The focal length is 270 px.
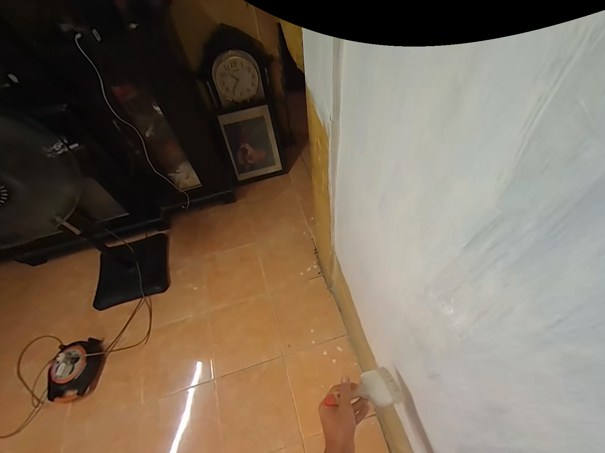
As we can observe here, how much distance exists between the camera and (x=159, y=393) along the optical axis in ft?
3.68

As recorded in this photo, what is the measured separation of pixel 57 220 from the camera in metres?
0.94

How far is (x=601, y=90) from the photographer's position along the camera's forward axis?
14.7 cm

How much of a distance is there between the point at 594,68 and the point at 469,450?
509 mm

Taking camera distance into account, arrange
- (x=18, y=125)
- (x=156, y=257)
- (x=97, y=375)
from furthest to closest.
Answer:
(x=156, y=257), (x=97, y=375), (x=18, y=125)

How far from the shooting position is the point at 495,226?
243mm

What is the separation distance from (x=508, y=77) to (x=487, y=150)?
0.182 ft

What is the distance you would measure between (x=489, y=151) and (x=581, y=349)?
6.33 inches

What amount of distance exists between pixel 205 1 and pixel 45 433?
6.380 ft

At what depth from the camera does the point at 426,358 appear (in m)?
0.47

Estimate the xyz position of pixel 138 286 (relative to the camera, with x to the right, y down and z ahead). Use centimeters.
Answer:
(-81.7, 30.1, 136.0)

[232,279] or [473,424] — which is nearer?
[473,424]

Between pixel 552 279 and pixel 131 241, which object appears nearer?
pixel 552 279

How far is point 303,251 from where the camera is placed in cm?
143.4

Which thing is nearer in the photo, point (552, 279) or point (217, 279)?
point (552, 279)

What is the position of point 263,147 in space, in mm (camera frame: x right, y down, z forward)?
(-240, -486, 1677)

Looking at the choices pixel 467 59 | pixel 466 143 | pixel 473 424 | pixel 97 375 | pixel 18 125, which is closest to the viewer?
pixel 467 59

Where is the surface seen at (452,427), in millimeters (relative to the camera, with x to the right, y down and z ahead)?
(246, 329, 446)

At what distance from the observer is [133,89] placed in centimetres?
113.5

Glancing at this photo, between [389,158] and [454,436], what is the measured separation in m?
0.47

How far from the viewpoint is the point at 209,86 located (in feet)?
4.70

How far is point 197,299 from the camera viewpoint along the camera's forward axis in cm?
133.5

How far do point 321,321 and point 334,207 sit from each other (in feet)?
2.14
